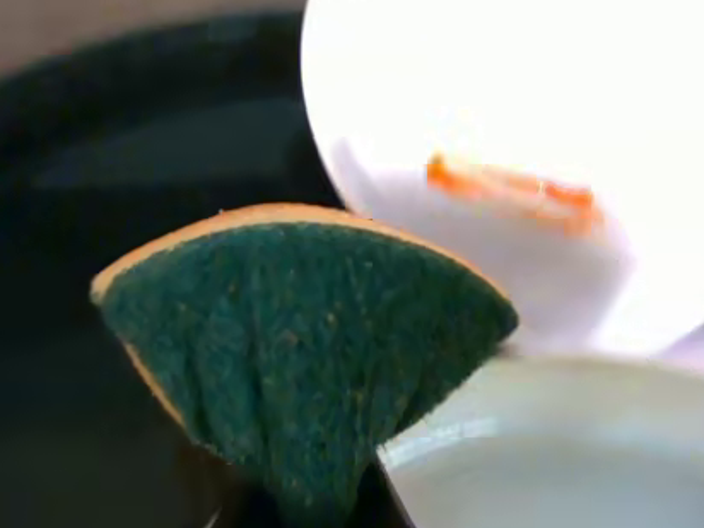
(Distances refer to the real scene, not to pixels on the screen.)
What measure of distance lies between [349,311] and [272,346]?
11mm

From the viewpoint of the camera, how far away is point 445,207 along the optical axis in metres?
0.177

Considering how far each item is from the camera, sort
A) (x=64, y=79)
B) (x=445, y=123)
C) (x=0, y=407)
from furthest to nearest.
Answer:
(x=445, y=123) → (x=64, y=79) → (x=0, y=407)

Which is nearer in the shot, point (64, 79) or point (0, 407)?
point (0, 407)

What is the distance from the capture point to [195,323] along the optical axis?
0.072m

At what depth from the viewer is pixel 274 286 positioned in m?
0.072

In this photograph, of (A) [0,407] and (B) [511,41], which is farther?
(B) [511,41]

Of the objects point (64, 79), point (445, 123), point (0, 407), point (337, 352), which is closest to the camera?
point (337, 352)

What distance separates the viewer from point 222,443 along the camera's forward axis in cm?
7.2

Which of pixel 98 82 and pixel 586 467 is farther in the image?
pixel 98 82

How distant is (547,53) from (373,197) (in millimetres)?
85

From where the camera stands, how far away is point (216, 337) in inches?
2.83

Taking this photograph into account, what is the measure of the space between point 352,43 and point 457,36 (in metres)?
0.038

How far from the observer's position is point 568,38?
194 mm

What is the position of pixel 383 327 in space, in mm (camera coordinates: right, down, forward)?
(4, 8, 74)

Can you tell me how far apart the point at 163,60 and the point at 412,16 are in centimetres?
8.4

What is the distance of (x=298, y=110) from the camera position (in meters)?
0.198

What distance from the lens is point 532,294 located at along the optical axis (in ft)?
0.556

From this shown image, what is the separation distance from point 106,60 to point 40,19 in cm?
6.2

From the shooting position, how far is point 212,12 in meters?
0.222

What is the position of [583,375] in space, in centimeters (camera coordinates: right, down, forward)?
(5.3, 2.6, 13.2)

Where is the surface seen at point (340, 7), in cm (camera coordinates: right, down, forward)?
(-0.4, -8.1, 17.4)

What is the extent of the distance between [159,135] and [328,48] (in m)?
0.062
